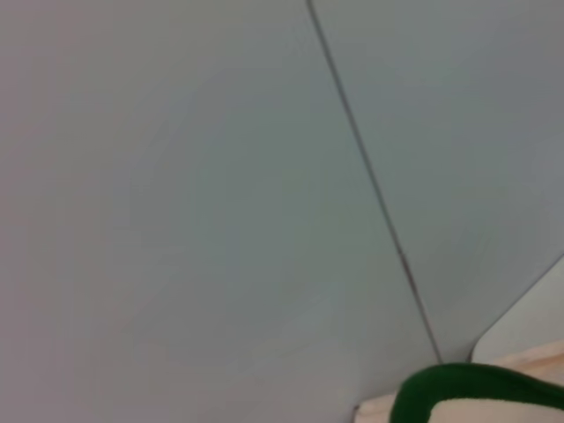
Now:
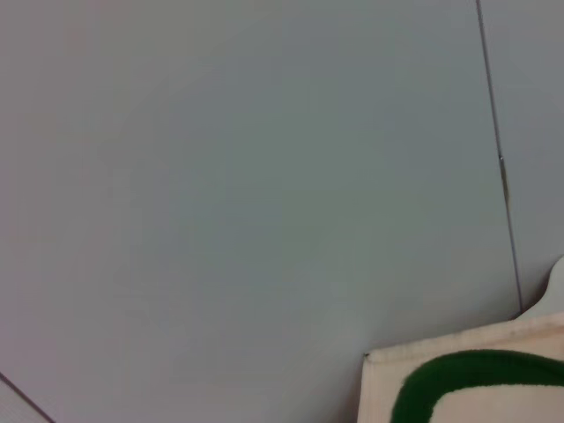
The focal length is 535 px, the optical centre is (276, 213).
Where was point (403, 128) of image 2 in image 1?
[300, 238]
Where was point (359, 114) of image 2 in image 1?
[255, 231]
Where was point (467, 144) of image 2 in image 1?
[366, 246]
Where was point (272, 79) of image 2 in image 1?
[161, 210]
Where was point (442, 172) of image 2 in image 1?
[346, 274]
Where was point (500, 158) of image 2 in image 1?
[400, 254]
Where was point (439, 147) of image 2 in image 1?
[338, 252]
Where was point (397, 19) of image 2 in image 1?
[278, 143]
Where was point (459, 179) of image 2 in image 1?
[364, 278]
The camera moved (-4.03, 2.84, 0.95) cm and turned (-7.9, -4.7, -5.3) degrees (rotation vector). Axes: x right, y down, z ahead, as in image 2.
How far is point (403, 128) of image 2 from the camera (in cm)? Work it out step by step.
Same point in image 1: (300, 238)
Lens distortion: small
With the camera's turn undone = (300, 238) rotated by (7.9, 4.7, 5.3) degrees = (345, 168)
Parallax in x = 345 - 403 = -58 px
Pixels from centre = 345 - 276 = 69 px
Depth = (focal length * move right - pixels from centre * move ahead) / parallax = (535 * (-4.03) - 69 * 0.95) / (-58) = (-2156.05 - 65.55) / (-58) = -2221.6 / (-58) = 38.3 cm
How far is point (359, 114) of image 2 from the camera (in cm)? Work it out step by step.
Same point in image 1: (255, 231)
Lens distortion: small
With the camera's turn undone = (255, 231) rotated by (7.9, 4.7, 5.3) degrees = (301, 157)
Parallax in x = 301 - 359 = -58 px
Pixels from centre = 301 - 276 = 25 px
Depth = (focal length * move right - pixels from centre * move ahead) / parallax = (535 * (-4.03) - 25 * 0.95) / (-58) = (-2156.05 - 23.75) / (-58) = -2179.8 / (-58) = 37.6 cm
